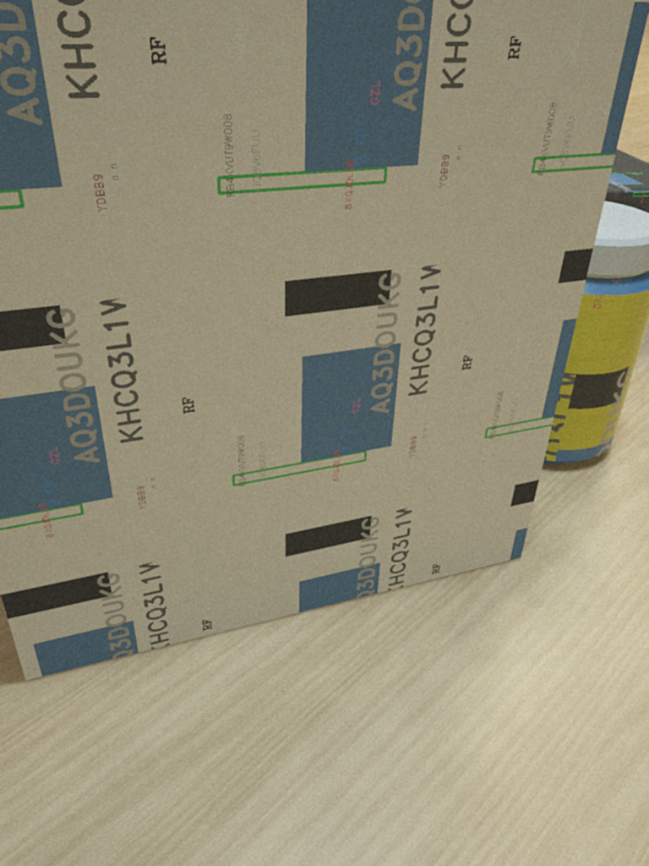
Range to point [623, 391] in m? 0.311 m
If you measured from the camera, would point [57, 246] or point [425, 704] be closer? point [57, 246]
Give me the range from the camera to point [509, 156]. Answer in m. 0.186 m
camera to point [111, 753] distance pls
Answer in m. 0.205 m
